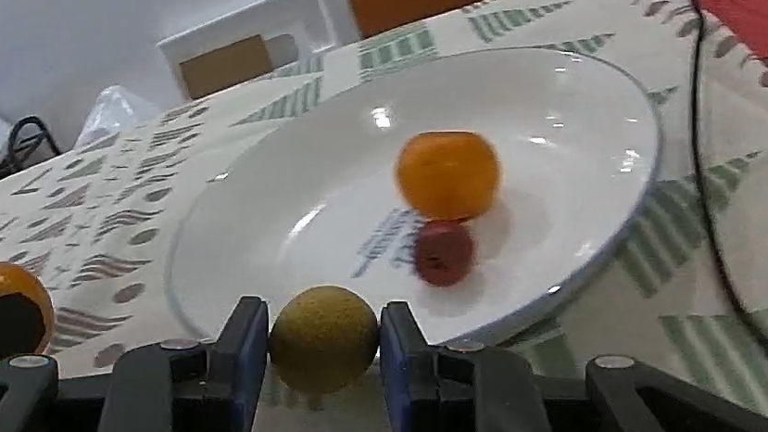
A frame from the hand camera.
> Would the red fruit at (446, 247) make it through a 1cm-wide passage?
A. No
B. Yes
A.
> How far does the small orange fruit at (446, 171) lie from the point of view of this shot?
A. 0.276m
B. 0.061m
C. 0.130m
A.
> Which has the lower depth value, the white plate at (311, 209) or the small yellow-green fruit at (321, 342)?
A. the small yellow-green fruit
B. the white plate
A.
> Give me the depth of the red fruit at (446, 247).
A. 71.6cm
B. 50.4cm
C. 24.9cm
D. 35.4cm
C.
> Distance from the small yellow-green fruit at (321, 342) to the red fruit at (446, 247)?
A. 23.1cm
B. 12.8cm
B.
